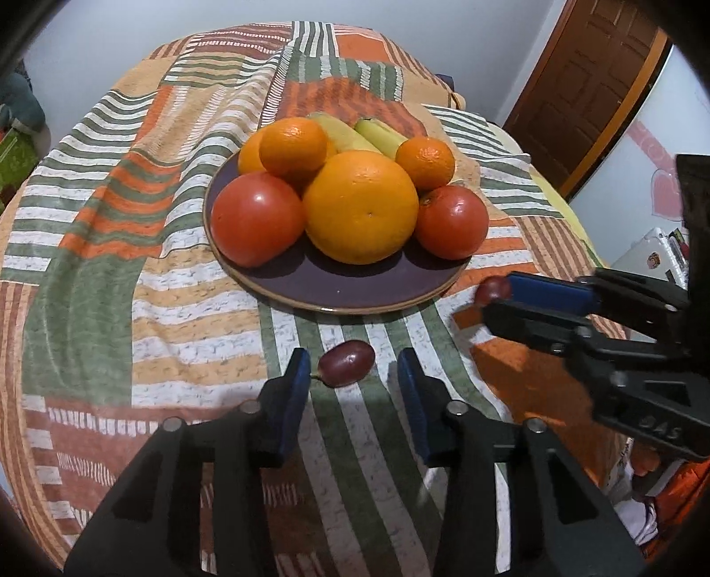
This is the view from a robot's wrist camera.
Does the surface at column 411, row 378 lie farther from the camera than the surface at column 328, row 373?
no

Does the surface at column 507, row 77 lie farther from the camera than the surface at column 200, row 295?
yes

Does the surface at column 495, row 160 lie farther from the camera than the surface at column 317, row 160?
yes

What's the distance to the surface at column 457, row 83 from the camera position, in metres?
approx. 1.344 m

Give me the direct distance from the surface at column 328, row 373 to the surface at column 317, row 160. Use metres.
approx. 0.102 m

